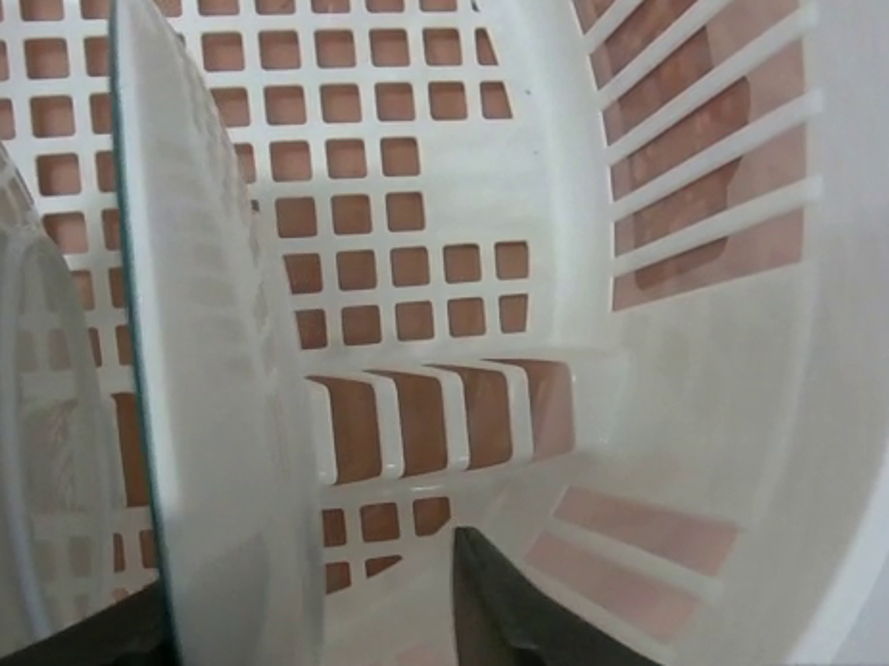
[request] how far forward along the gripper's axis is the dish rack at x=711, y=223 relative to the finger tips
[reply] 12.3 cm
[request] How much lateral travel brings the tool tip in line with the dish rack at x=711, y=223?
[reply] 10.8 cm to the right
